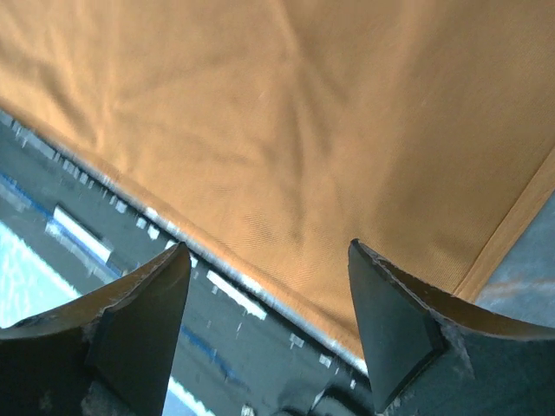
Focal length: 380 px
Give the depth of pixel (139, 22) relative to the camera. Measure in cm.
20 cm
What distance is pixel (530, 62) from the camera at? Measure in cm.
13 cm
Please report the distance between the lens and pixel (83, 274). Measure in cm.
32 cm
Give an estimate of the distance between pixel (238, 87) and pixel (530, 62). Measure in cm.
12 cm
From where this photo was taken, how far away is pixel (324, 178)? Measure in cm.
18 cm
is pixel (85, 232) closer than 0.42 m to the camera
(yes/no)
yes
